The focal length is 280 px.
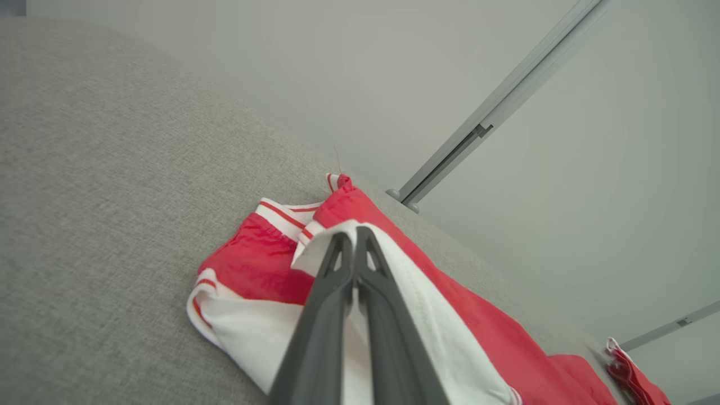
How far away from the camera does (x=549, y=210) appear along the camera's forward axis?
72.8cm

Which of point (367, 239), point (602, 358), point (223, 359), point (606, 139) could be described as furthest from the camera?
point (606, 139)

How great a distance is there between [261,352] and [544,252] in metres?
0.908

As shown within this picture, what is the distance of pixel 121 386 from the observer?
0.329ft

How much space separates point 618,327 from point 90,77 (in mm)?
1488

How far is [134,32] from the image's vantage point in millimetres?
549

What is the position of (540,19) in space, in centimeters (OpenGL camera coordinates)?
(34.5, 37.2, -50.5)

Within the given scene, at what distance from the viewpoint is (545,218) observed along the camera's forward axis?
743 mm

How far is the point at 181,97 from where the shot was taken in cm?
25.1

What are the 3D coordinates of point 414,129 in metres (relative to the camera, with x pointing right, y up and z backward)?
(0.127, 0.197, -0.641)

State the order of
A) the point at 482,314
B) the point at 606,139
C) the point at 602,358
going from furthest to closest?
the point at 606,139 → the point at 602,358 → the point at 482,314

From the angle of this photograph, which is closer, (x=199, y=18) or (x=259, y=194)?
(x=259, y=194)

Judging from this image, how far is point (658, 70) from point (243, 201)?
0.826 meters

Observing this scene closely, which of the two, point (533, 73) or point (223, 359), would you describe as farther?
point (533, 73)

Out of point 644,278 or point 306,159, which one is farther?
point 644,278

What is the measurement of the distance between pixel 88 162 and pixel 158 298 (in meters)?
0.096

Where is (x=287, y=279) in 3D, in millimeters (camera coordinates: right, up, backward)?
(-42, -39, -160)

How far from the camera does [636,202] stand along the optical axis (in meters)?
0.692

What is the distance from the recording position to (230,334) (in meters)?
0.121

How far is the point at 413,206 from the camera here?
75.0 cm

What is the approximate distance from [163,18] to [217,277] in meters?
0.670

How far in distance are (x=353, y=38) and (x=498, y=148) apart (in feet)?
1.341

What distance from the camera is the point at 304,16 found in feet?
1.721
